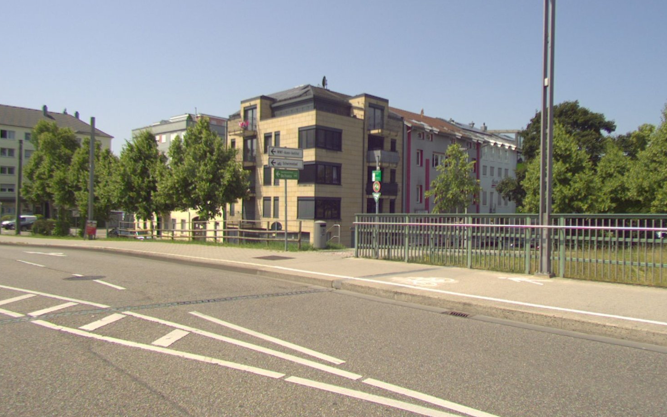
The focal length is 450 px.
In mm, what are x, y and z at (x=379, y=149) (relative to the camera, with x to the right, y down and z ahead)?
(4020, -5073, 39520)

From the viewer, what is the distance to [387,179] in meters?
40.1

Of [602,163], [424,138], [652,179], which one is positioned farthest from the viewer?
[424,138]

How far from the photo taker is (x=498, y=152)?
2135 inches

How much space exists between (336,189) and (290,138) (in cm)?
550

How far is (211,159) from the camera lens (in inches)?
972

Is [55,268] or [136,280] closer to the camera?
[136,280]

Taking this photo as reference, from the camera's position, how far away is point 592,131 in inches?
1506

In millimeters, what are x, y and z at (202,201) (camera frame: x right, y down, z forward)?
(-6888, -330, 24069)

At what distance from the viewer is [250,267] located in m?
12.2

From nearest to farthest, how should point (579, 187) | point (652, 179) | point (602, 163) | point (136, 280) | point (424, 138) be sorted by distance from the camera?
point (136, 280), point (652, 179), point (579, 187), point (602, 163), point (424, 138)

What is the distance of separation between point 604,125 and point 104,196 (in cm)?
4147

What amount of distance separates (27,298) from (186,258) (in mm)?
7139

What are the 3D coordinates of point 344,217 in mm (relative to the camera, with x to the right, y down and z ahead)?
(937, 685, 36469)

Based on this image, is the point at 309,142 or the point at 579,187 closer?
the point at 579,187

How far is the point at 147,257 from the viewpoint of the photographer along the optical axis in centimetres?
1654

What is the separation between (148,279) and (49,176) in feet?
137

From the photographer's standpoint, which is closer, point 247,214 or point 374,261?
point 374,261

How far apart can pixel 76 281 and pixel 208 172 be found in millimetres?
14590

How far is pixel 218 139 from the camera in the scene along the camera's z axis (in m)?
26.0

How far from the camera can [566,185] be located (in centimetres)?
2879

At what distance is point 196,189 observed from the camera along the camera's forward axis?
78.9ft

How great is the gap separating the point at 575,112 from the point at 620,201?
11.1 meters
